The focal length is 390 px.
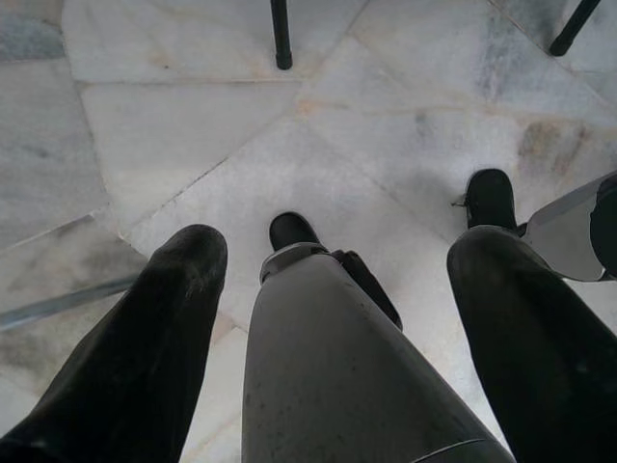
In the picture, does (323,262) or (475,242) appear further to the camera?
(323,262)

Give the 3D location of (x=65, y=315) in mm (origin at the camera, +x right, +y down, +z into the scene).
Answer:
(-383, 129, 599)

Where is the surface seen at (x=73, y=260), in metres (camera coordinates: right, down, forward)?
(-0.364, 0.043, 0.591)

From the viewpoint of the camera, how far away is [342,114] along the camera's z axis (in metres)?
0.577

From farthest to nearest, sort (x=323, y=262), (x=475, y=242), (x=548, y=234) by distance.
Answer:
(x=548, y=234) > (x=323, y=262) > (x=475, y=242)

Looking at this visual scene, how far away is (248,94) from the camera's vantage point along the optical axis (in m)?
0.568

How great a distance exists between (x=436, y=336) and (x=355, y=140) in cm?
33.4

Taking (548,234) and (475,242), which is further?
(548,234)

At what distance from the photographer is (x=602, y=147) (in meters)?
0.594

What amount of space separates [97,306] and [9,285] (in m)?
0.137

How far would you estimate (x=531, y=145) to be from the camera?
1.939ft

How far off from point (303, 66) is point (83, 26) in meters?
0.318

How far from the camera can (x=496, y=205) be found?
58.1 centimetres

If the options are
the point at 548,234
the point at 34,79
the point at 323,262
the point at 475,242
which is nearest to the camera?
the point at 475,242

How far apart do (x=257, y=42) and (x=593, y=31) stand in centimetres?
49.0

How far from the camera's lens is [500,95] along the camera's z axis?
0.580 m

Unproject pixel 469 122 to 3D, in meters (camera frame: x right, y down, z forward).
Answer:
(0.237, -0.167, 0.585)

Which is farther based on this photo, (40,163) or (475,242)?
(40,163)

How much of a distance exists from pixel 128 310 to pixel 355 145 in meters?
0.549

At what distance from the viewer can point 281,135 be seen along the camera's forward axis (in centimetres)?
57.8

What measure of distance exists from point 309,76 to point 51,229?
45.0 cm

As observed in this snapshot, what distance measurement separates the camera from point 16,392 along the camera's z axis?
61.2cm

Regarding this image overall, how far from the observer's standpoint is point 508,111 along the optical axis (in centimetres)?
58.4
